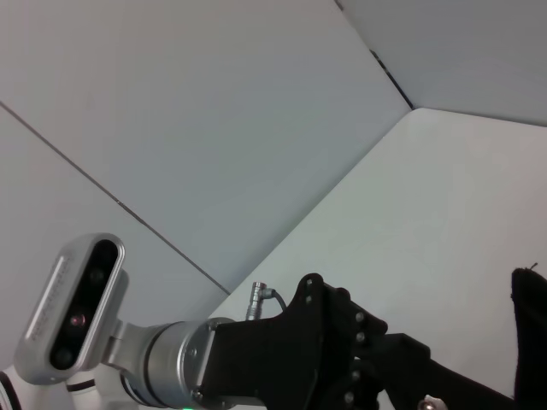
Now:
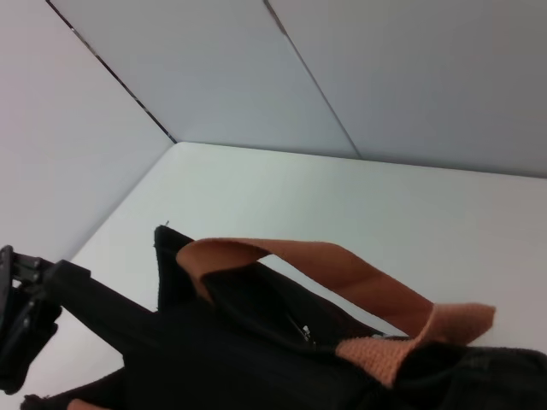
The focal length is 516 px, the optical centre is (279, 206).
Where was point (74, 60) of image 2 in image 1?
[321, 16]
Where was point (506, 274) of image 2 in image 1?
out of view
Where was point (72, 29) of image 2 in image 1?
out of view
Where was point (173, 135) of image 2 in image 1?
[412, 99]
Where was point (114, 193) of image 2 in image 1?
[343, 160]
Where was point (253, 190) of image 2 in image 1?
[522, 178]
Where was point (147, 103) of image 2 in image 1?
[389, 64]
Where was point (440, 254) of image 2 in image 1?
out of view
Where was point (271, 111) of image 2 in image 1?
out of view
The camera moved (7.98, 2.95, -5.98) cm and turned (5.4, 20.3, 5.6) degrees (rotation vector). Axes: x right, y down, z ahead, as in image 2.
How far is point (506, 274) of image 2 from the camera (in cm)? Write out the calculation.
Same point in image 1: out of view, so can't triangulate
Depth by eye ≈ 39.1 cm
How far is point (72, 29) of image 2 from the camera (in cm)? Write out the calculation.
Same point in image 1: out of view, so can't triangulate
Depth by eye ≈ 74.4 cm
